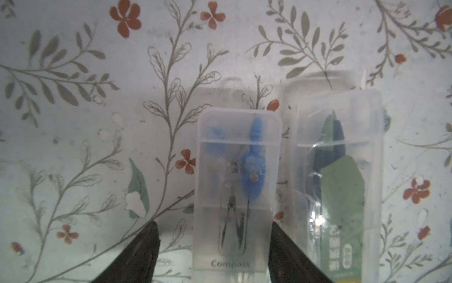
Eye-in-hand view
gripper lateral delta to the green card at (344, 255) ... 70mm right
